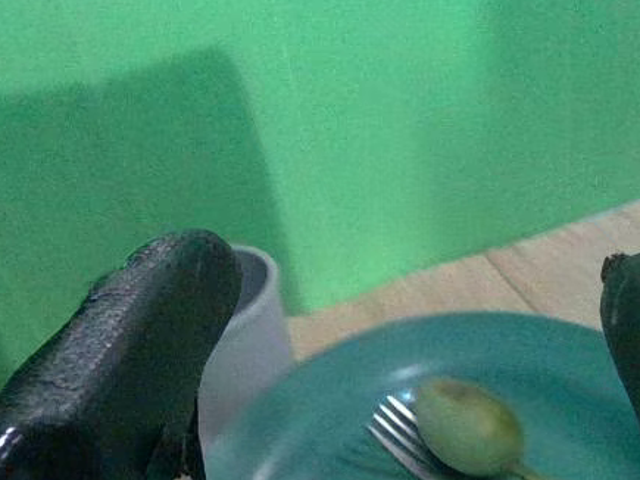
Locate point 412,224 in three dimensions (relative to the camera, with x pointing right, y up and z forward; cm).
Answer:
(6.2, 1.0, 39.7)

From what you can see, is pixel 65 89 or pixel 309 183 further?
pixel 309 183

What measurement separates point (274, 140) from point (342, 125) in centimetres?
4.1

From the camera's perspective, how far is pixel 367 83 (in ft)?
1.119

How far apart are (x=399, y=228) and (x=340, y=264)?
4.5 cm

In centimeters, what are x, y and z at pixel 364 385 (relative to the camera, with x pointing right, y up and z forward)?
(2.3, -7.4, 30.9)

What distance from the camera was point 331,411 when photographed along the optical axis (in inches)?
11.82

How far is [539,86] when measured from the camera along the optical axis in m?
0.370

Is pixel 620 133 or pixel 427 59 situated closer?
pixel 427 59

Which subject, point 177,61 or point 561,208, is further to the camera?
point 561,208

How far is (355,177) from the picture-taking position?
14.51 inches

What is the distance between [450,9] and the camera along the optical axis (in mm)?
332

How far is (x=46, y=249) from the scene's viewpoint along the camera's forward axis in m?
0.343

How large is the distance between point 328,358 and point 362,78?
157 millimetres

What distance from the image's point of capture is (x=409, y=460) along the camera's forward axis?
0.920 feet

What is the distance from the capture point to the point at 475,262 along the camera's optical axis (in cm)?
41.7

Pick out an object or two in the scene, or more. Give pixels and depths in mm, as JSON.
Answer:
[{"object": "fork", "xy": [395, 426], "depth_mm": 295}, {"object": "fruit", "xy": [467, 426], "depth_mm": 265}]
